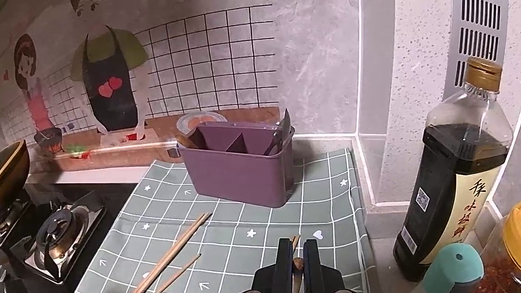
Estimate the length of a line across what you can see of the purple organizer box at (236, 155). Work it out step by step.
Physical span ≈ 13.6 cm
Opposite edges: (233, 200), (239, 122)
Span in the image = √((239 - 233)² + (200 - 122)²) = 78 px
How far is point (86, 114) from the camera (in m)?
0.477
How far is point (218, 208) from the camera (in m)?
0.426
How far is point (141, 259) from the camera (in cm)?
33.8
